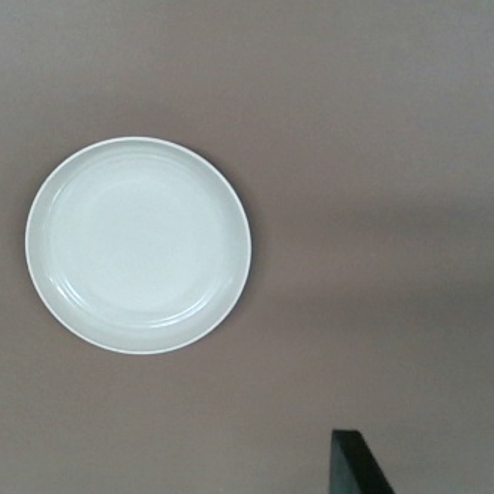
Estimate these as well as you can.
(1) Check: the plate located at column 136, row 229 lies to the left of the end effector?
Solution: yes
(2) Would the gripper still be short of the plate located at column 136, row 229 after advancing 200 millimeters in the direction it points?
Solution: yes
